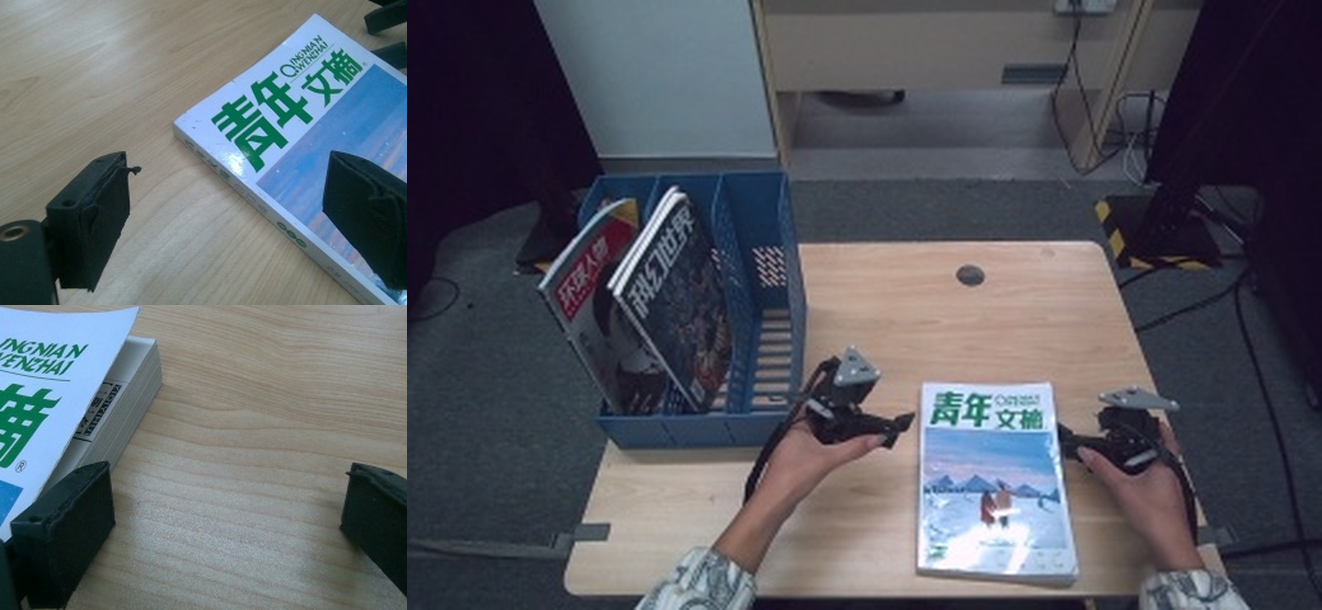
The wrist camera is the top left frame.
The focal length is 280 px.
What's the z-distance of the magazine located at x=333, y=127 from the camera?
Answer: around 208 millimetres
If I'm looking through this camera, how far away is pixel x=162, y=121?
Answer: around 217 millimetres
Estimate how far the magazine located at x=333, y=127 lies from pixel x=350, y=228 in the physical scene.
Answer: around 142 millimetres
